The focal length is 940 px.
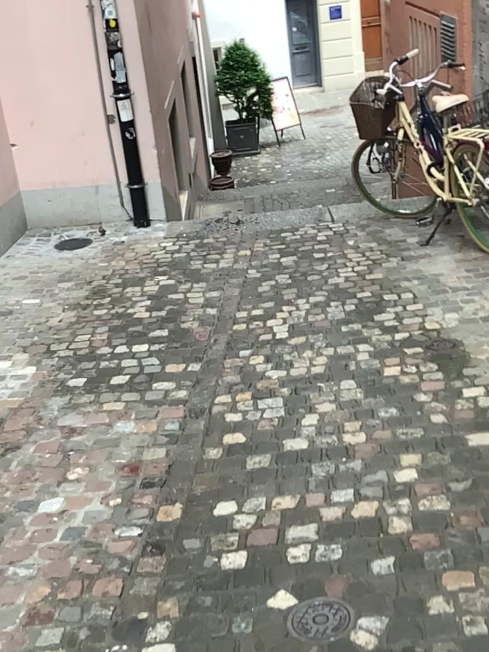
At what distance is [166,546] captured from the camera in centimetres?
303

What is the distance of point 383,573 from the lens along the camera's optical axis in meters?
2.73

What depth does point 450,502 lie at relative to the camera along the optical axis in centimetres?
304

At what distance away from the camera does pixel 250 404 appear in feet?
13.1

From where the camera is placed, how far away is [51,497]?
3.42 meters

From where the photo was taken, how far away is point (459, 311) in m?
4.67

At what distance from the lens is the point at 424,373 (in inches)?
159

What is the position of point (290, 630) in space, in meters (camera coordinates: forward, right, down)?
(2.56, 0.12, 0.80)

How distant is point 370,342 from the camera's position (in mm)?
4467

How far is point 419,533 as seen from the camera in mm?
2895

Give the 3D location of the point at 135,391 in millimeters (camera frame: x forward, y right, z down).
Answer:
(4237, -481, 285)
